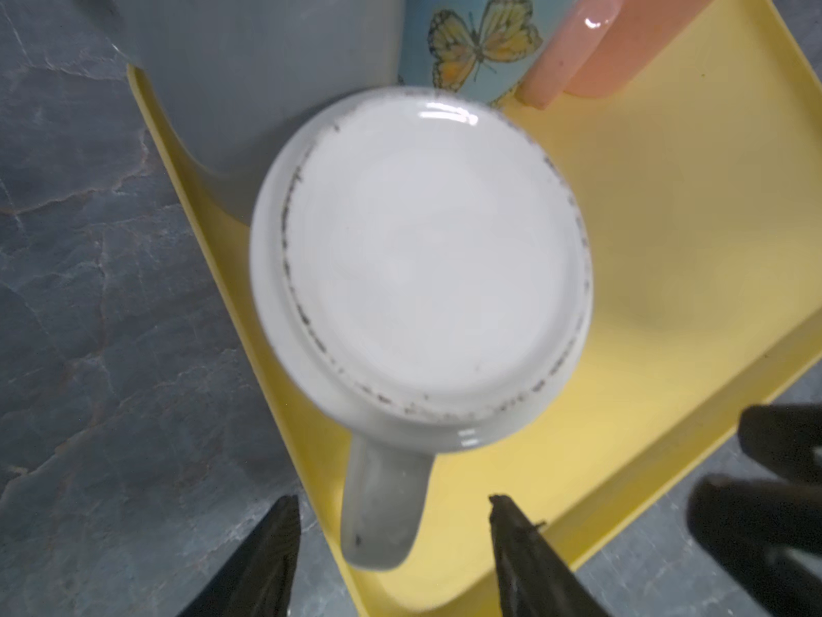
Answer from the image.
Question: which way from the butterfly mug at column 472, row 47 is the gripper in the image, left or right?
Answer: left

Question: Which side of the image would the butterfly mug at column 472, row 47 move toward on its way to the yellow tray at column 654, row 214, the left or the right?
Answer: right

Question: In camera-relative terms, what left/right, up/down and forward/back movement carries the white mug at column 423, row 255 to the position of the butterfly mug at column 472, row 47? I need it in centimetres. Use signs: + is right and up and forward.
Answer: (2.1, 7.4, 4.4)

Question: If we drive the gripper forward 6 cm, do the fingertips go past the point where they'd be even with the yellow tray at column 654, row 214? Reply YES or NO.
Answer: NO

